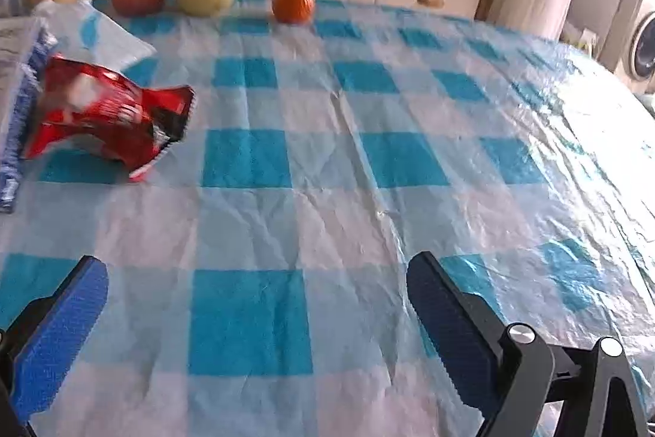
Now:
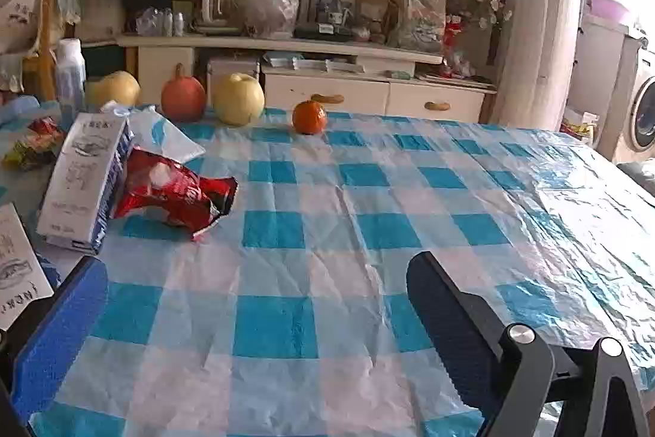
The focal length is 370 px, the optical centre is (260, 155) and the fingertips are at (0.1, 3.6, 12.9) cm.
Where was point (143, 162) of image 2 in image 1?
[64, 75]
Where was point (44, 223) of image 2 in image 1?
out of view
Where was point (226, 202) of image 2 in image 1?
[178, 123]
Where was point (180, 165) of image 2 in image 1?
[114, 73]
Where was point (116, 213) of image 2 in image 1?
[31, 150]
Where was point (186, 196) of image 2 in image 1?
[118, 118]
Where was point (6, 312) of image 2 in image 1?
out of view
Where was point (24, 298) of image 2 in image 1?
out of view
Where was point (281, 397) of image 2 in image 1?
out of view
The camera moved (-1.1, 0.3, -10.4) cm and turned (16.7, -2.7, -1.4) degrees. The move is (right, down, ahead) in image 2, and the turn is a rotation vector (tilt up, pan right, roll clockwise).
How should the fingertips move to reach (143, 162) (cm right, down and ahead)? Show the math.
In image 1: (64, 75)
Lens distortion: too large to triangulate
Estimated depth ≈ 32.9 cm
Right of the camera ≈ -10.7 cm
Down from the camera ≈ 0.6 cm
From the fingertips = (right, down, depth) − fingertips = (-10.7, 0.6, 32.9) − (0.1, 3.6, 12.9) = (-10.8, -3.0, 20.0) cm
Between the fingers? no
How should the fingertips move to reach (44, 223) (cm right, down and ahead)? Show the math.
In image 1: out of view, so can't triangulate
Estimated depth ≈ 26.5 cm
Right of the camera ≈ -17.9 cm
Down from the camera ≈ 5.7 cm
From the fingertips = (right, down, depth) − fingertips = (-17.9, 5.7, 26.5) − (0.1, 3.6, 12.9) = (-18.0, 2.1, 13.6) cm
Between the fingers? no
